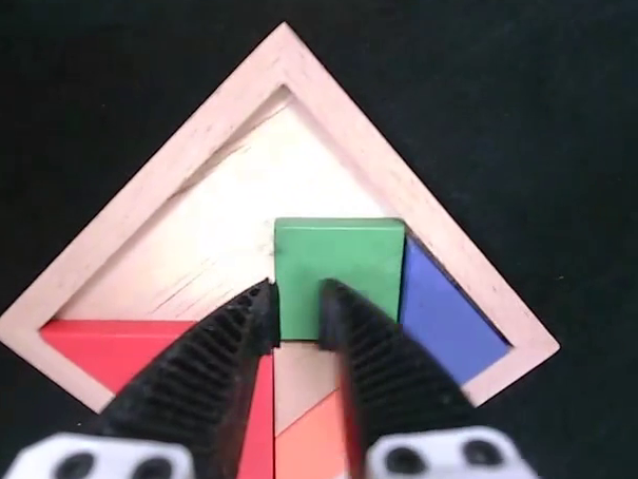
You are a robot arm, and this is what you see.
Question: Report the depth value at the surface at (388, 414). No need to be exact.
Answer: 9 cm.

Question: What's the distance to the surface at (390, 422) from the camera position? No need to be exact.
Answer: 9 cm.

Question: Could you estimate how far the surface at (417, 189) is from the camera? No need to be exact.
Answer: 14 cm.

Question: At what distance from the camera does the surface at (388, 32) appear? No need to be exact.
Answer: 13 cm.

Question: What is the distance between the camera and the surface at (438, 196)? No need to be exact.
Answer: 14 cm.

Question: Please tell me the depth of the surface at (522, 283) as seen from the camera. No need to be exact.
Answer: 16 cm.

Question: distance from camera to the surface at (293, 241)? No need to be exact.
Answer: 14 cm.

